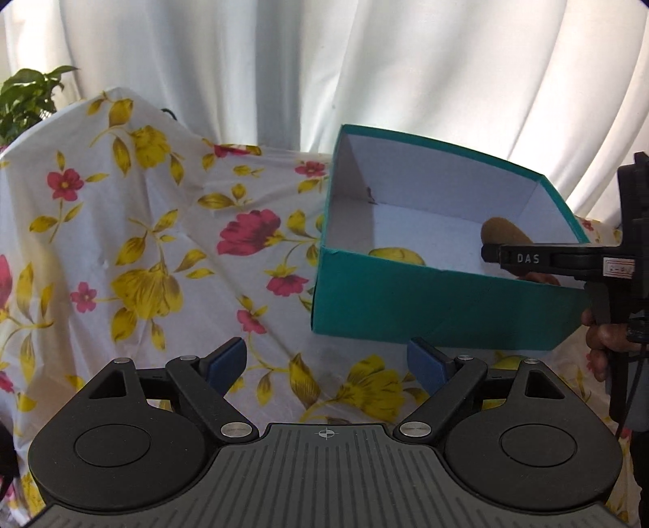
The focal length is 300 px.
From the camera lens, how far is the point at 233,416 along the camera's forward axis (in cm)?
6.6

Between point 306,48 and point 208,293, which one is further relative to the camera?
point 306,48

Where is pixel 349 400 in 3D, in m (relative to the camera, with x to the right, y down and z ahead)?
(0.020, 0.107, 0.230)

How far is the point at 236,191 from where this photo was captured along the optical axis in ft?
1.226

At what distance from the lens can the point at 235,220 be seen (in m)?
0.353

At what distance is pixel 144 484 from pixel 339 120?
455 millimetres

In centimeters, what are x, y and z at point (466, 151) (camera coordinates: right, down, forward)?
(17.2, -14.2, 32.2)

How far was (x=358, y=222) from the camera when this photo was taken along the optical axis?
36.9 cm

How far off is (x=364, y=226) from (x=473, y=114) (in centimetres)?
25.8

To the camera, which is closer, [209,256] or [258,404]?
[258,404]

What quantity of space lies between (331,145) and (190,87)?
249 millimetres

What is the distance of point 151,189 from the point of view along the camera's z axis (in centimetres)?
29.9

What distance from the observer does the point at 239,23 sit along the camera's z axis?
0.315 m

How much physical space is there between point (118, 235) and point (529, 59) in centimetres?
57.3

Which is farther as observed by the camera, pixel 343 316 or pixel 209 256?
pixel 209 256

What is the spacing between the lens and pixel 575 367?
0.829ft

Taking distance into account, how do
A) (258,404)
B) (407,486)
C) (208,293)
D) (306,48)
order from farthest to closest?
(306,48)
(208,293)
(258,404)
(407,486)

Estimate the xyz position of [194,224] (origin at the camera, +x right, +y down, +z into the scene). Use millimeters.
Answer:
(-148, -50, 322)

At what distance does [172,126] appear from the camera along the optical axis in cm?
33.4

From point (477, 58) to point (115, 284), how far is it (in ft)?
1.704

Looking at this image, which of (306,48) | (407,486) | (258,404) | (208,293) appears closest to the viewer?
(407,486)

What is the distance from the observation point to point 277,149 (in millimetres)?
441

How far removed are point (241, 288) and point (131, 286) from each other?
0.371 ft
